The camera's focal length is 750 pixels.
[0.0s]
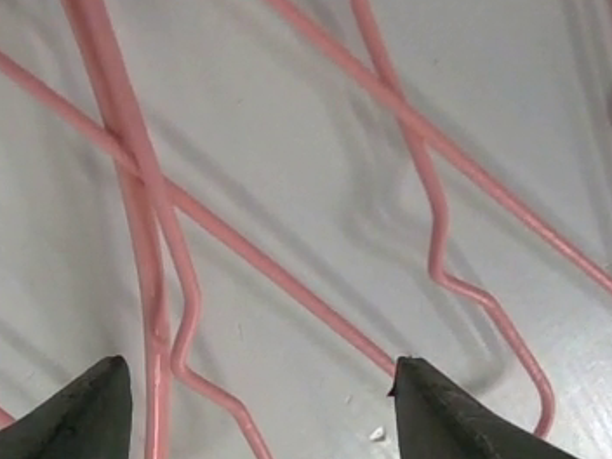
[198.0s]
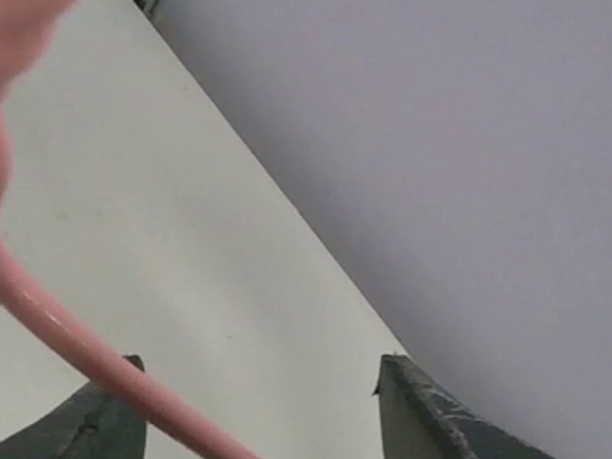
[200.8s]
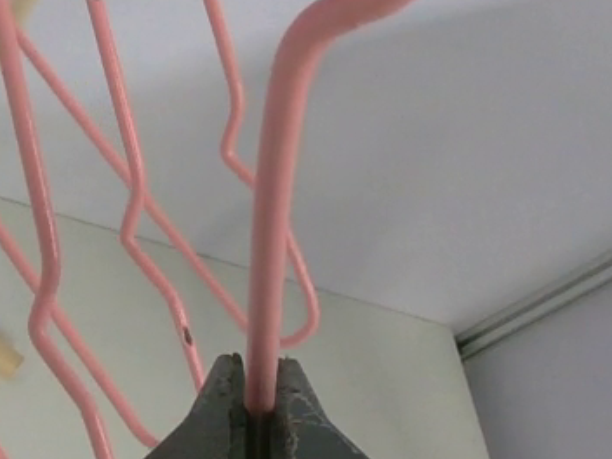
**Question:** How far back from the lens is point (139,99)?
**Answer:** about 0.58 metres

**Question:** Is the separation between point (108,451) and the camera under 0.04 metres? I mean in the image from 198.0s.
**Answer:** no

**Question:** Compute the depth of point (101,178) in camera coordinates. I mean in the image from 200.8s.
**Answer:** about 0.64 metres

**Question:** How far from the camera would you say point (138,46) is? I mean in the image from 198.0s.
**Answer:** about 0.81 metres

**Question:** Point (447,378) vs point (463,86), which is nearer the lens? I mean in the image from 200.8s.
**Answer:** point (463,86)

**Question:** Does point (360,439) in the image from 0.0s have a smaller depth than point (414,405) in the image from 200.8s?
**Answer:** yes

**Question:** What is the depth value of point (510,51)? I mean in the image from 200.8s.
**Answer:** about 0.60 metres

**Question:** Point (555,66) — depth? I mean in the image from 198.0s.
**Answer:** about 0.66 metres

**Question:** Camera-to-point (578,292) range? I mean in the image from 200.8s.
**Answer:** about 0.93 metres

